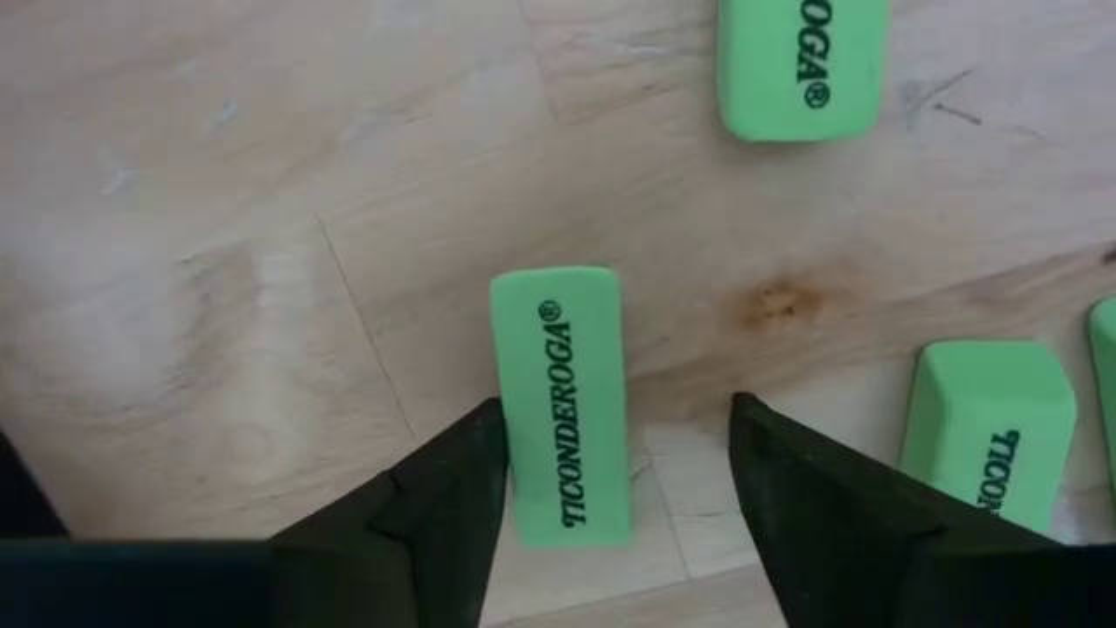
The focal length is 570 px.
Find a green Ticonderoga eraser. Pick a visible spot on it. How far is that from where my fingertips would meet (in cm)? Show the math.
Where the fingertips would meet: pixel (615, 420), depth ≈ 11.0 cm
Green Ticonderoga eraser: pixel (555, 304), depth ≈ 9.1 cm
Forward = object depth - fingertip depth = 9.1 - 11.0 = -1.9 cm
Right of the fingertips ≈ -1.1 cm
Down from the fingertips ≈ -2.2 cm
Total distance = √(forward² + right² + down²) = √((-1.9)² + (-1.1)² + (-2.2)²) = 3.1 cm
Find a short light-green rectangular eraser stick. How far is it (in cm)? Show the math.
Position in the image: (799, 46)
Opposite edges: (717, 70), (881, 70)
Apparent size = 881 - 717 = 164 px
True size ≈ 2.3 cm
Distance = focal length × true size / apparent size = 570 × 2.3 / 164 = 8.0 cm
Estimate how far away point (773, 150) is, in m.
0.088
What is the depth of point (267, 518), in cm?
11.6
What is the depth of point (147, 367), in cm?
10.5
